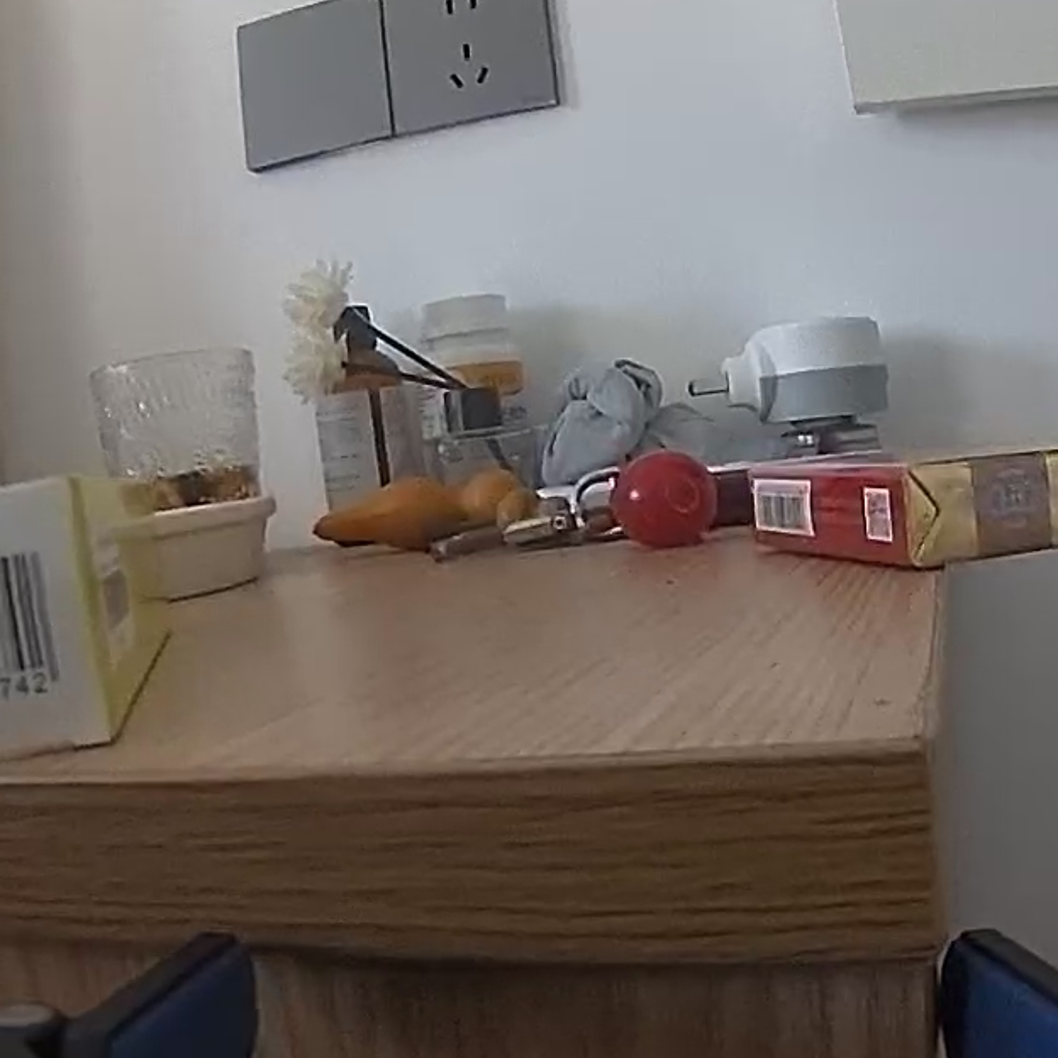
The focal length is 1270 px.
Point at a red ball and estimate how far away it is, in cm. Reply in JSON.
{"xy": [660, 497], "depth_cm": 36.6}
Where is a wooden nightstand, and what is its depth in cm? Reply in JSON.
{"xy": [575, 841], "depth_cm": 13.8}
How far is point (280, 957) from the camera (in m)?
0.16
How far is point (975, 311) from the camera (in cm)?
53.8
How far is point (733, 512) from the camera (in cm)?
39.5
